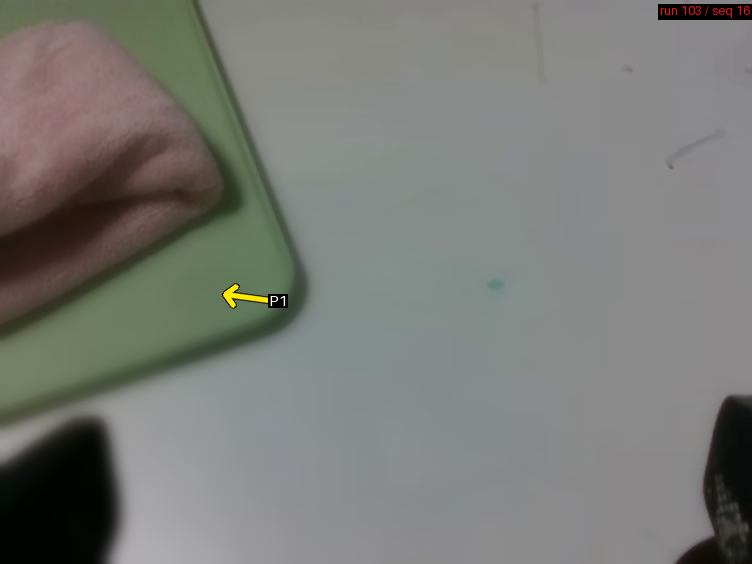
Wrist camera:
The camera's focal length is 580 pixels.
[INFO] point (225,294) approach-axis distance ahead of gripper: 18.7 centimetres
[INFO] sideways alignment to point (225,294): Left: 8.2 centimetres
